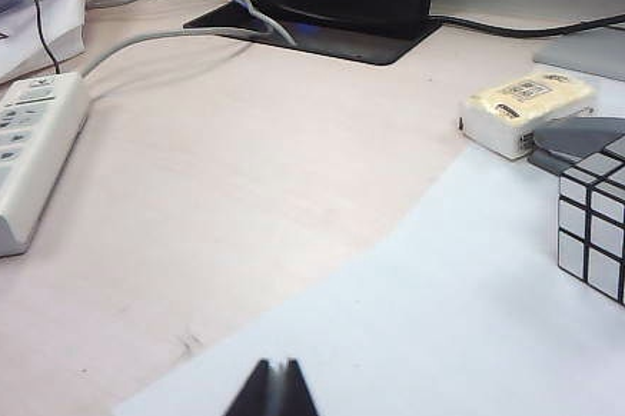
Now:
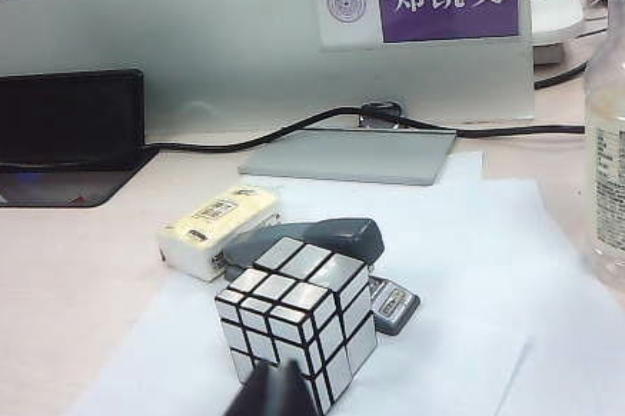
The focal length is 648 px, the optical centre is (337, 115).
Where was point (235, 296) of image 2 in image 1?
[586, 177]
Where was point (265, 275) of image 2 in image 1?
[619, 163]
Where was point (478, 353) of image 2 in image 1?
out of view
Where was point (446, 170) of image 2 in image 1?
out of view
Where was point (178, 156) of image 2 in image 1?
[463, 33]
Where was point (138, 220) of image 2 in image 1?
[427, 86]
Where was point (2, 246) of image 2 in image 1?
[298, 84]
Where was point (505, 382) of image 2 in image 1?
out of view
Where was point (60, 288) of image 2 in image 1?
[357, 132]
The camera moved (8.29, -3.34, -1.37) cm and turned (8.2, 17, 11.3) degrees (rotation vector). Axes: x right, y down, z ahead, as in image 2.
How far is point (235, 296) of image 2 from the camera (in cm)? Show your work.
In image 1: (586, 177)
Lens distortion: small
With the camera's turn undone = (586, 177) rotated by (-8.2, -17, -11.3) degrees = (402, 235)
Parallax in x = 402 - 235 = 167 px
Pixels from centre = 402 - 337 = 65 px
Depth = (focal length × move right - pixels from centre × move ahead) / parallax = (648 × 8.29 - 65 × (-1.37)) / 167 = (5371.92 - (-89.05)) / 167 = 5460.97 / 167 = 32.7 cm
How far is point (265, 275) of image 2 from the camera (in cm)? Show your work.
In image 1: (619, 163)
Lens distortion: small
With the camera's turn undone = (619, 163) rotated by (-8.2, -17, -11.3) degrees = (427, 215)
Parallax in x = 427 - 265 = 162 px
Pixels from centre = 427 - 337 = 90 px
Depth = (focal length × move right - pixels from centre × move ahead) / parallax = (648 × 8.29 - 90 × (-1.37)) / 162 = (5371.92 - (-123.3)) / 162 = 5495.22 / 162 = 33.9 cm
